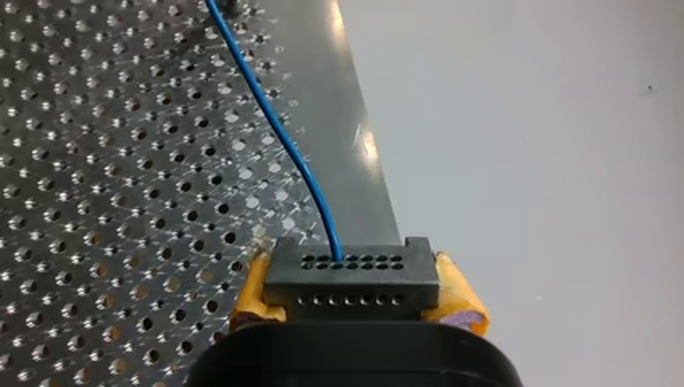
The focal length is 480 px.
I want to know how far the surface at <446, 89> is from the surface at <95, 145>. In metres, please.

0.245 m

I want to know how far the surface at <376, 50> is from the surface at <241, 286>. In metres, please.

0.195 m

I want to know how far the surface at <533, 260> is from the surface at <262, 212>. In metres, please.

0.202 m

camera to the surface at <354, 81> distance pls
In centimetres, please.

34.6 cm

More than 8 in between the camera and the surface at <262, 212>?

Yes

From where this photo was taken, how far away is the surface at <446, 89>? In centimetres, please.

36.3 cm

